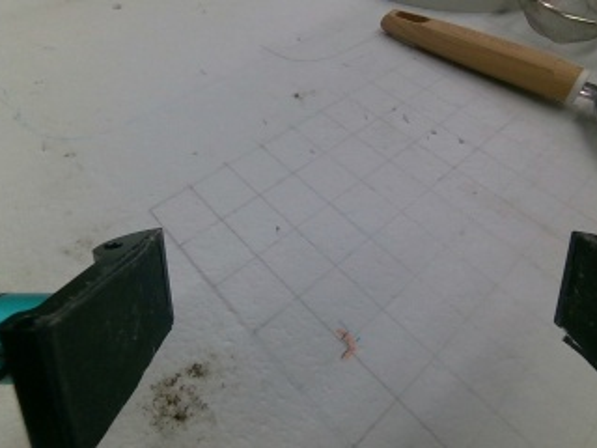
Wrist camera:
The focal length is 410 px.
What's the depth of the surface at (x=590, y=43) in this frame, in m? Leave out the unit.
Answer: 0.255
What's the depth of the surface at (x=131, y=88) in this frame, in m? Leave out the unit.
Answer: 0.223
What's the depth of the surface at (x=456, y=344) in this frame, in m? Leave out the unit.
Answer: 0.136
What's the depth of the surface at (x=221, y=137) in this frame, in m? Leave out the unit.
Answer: 0.200
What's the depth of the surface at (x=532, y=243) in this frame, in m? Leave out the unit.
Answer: 0.161
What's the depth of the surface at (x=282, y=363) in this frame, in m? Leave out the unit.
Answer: 0.134
